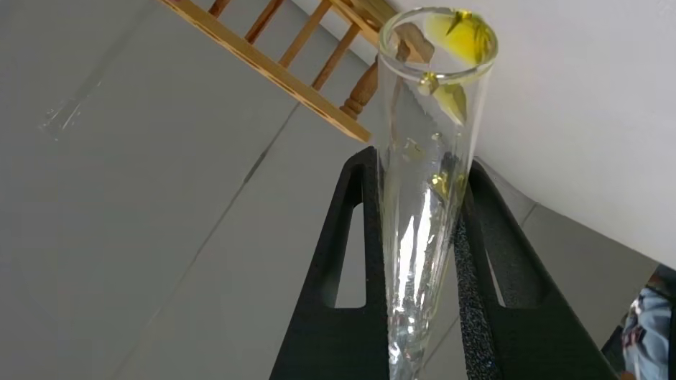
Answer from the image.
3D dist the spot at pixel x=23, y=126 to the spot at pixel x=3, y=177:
2.2in
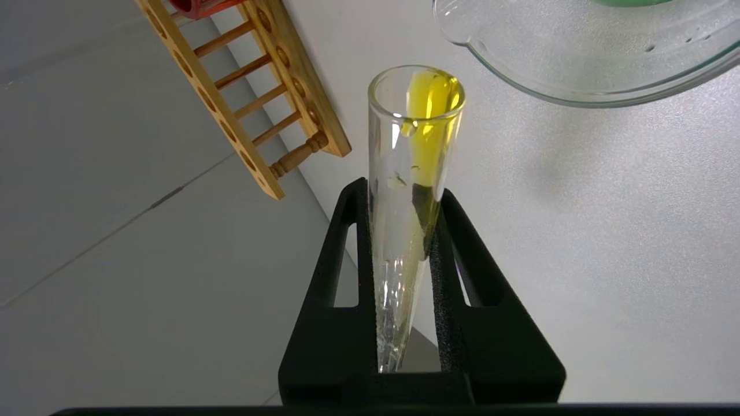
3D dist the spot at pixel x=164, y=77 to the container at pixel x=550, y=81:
18.4in
